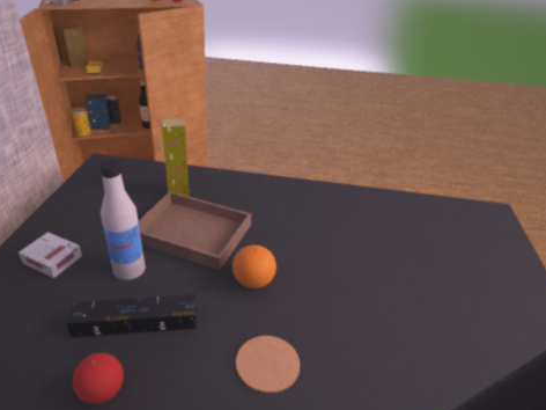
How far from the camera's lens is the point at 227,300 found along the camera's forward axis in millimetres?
747

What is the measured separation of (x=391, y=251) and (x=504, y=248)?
0.831 ft

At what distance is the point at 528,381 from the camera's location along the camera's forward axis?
0.737ft

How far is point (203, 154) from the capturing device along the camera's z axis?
2.215 metres

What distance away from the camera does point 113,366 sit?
1.844 feet

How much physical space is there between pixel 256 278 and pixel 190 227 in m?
0.242

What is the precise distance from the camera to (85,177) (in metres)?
1.045

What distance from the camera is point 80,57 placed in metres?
1.943

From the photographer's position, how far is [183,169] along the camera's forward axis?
0.961 meters

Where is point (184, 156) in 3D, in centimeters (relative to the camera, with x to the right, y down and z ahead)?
(-20.2, -10.8, 94.3)

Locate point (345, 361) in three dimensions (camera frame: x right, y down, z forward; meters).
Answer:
(0.114, 0.249, 0.663)

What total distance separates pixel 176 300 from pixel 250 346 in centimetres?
14.5

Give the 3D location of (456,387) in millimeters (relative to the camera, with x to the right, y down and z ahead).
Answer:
(277, 277, 643)

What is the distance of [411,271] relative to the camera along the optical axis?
84.8 cm

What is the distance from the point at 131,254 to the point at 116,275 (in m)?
0.065

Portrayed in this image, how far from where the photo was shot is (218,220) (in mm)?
934

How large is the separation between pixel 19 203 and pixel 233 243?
613 mm
